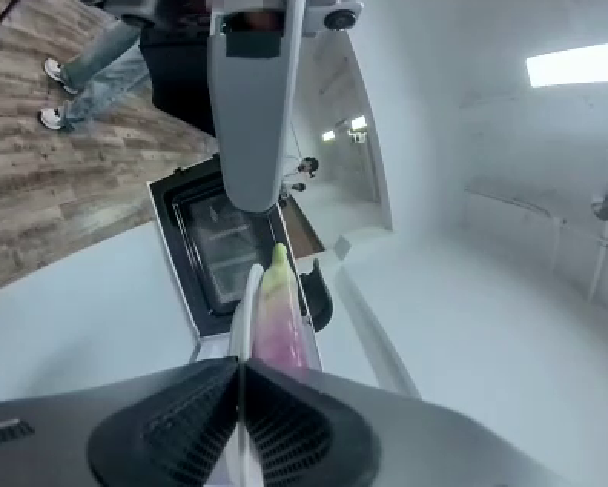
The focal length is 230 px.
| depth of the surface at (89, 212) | 933 mm |
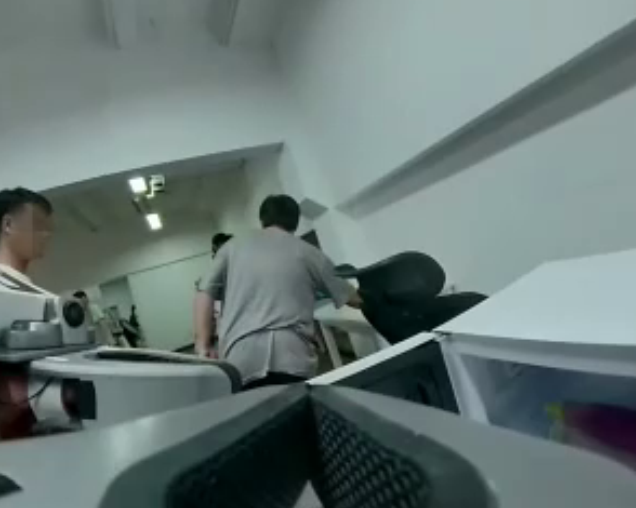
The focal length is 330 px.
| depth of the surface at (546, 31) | 873 mm |
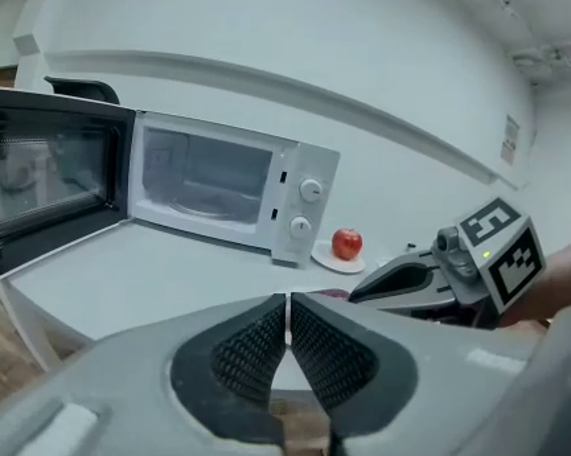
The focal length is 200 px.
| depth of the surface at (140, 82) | 1086 mm |
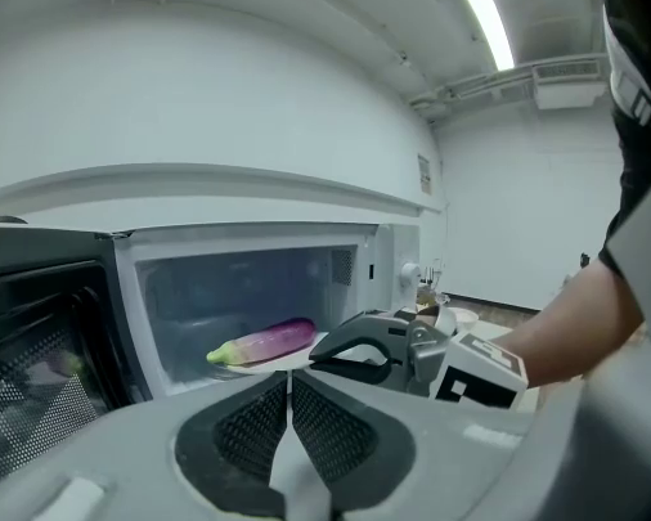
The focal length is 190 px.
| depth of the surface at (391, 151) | 2175 mm |
